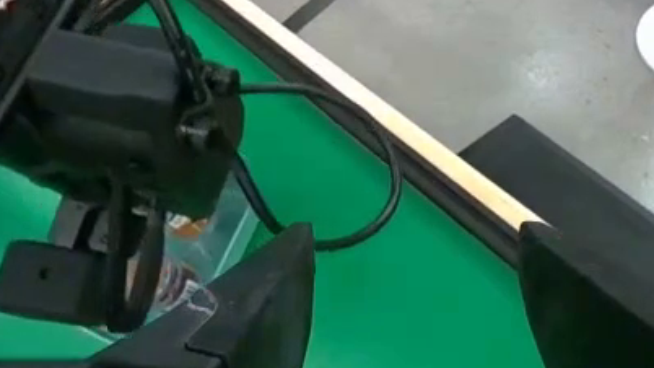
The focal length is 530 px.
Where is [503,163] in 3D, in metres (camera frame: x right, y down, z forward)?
(0.262, -0.030, 0.765)

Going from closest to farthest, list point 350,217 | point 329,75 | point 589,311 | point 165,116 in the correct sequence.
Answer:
1. point 589,311
2. point 165,116
3. point 350,217
4. point 329,75

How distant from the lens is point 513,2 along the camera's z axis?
1501 mm

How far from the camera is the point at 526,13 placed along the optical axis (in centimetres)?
147.2

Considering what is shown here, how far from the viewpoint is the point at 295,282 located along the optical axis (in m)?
0.09

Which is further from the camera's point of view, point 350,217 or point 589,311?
point 350,217

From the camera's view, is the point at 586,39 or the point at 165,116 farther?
the point at 586,39

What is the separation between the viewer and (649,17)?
1343 mm

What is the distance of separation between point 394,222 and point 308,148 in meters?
0.11

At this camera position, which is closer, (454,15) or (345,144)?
(345,144)

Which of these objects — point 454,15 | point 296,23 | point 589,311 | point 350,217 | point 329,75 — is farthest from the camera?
point 296,23

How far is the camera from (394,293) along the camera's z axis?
15.53 inches

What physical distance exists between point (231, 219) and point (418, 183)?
0.510ft

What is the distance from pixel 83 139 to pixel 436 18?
4.876 ft

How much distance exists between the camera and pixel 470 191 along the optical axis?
1.290 ft

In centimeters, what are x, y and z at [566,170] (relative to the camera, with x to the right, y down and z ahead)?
(34.8, -2.0, 73.8)

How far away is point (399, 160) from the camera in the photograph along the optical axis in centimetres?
42.7

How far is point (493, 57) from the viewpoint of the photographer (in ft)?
4.74

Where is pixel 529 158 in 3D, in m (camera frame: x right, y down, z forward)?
(0.300, -0.037, 0.759)

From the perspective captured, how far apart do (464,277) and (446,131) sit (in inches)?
41.57

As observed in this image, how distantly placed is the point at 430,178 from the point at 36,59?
284 mm

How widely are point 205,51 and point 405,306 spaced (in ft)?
1.11

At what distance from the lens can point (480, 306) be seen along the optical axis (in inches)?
14.63
